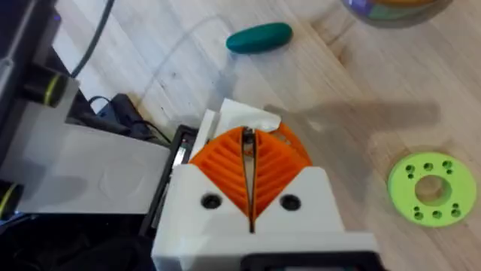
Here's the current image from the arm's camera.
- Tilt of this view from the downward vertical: 18 deg
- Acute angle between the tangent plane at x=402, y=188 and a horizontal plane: 1 deg
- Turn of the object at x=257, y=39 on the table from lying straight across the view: 11 deg
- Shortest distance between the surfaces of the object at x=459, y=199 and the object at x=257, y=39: 201 millimetres
